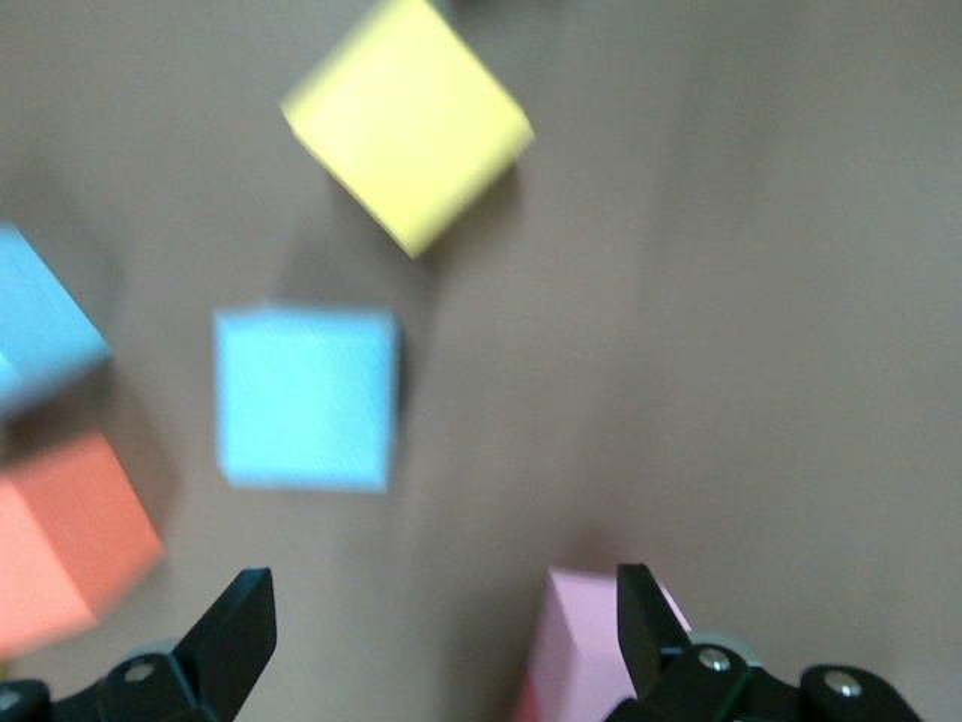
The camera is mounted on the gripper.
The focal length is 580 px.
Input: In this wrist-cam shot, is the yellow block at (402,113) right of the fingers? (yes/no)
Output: no
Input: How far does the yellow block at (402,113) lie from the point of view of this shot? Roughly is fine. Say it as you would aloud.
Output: one hundred ninety-nine millimetres
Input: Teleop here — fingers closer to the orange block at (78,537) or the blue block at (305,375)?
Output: the blue block
